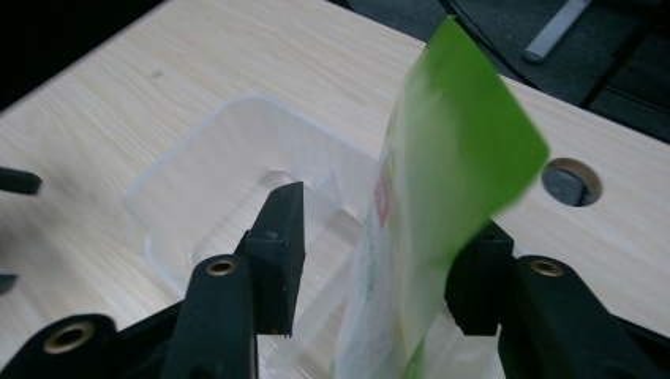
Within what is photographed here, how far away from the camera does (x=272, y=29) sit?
43.4 cm

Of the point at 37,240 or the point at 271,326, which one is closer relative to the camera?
the point at 271,326

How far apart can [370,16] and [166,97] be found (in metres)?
1.210

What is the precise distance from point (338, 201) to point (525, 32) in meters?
1.320

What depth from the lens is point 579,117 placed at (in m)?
0.332

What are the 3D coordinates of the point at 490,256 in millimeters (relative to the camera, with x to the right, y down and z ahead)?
(33, 14, 73)

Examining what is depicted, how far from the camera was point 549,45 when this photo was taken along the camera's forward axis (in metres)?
1.161

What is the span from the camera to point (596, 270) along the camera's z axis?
0.263 m

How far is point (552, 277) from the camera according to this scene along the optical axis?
2.60 inches

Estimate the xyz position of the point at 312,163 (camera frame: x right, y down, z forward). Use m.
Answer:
(-0.018, -0.021, 0.285)

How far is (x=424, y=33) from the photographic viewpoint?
1.309m

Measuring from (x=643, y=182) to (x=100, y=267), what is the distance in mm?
482

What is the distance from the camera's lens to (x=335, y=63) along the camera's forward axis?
0.395 m

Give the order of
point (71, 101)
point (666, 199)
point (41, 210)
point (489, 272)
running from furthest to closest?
point (71, 101)
point (41, 210)
point (666, 199)
point (489, 272)

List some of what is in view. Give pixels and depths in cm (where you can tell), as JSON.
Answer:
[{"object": "pouch", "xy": [430, 237]}, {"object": "container", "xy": [228, 166], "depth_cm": 29.2}]

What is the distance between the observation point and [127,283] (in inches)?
11.59

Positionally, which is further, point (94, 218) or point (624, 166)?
point (94, 218)

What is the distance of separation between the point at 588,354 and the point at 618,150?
1.145 ft
